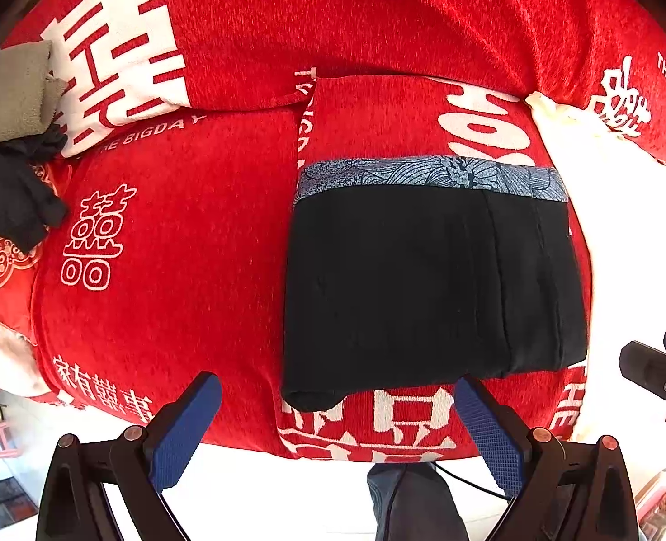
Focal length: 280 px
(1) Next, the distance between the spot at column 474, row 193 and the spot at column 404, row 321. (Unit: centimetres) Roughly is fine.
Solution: I'd say 13 centimetres.
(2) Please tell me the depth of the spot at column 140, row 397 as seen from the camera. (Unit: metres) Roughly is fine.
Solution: Looks like 0.29 metres.
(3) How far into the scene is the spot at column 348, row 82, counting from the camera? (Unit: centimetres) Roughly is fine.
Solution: It's roughly 35 centimetres from the lens.
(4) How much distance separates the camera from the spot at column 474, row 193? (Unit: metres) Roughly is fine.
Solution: 0.22 metres or so.
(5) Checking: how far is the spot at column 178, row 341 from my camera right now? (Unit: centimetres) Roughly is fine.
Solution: The spot at column 178, row 341 sits about 29 centimetres away.
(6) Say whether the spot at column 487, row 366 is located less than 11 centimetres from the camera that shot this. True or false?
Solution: false
